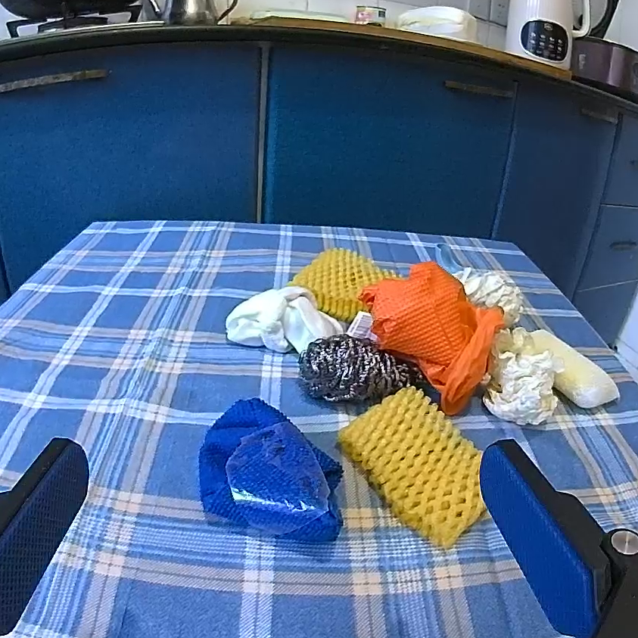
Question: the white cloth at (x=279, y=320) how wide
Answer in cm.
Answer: 4.3cm or so.

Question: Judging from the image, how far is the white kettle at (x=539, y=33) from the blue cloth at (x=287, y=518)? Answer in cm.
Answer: It's about 108.4cm.

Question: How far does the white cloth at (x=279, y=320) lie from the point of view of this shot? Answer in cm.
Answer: 32.0cm, roughly.

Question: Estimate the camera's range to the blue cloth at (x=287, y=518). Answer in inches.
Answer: The camera is 7.2in from the blue cloth at (x=287, y=518).

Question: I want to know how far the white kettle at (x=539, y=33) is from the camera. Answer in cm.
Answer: 79.5cm from the camera.

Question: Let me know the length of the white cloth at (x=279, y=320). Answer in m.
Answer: 0.062m or so.

